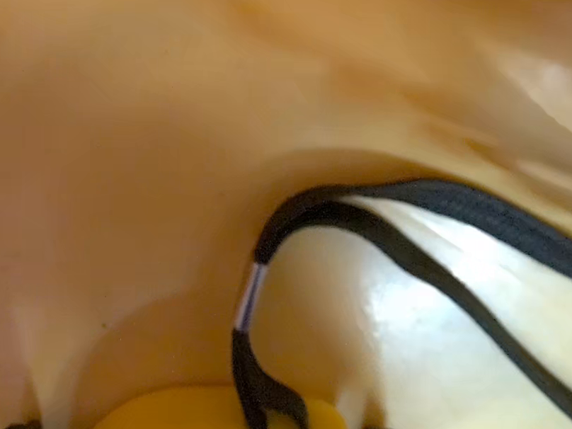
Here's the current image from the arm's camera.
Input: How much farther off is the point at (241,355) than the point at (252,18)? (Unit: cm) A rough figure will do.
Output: 2 centimetres
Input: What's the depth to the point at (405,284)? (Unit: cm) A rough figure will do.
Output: 9 centimetres
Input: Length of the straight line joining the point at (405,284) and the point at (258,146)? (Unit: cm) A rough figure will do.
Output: 3 centimetres
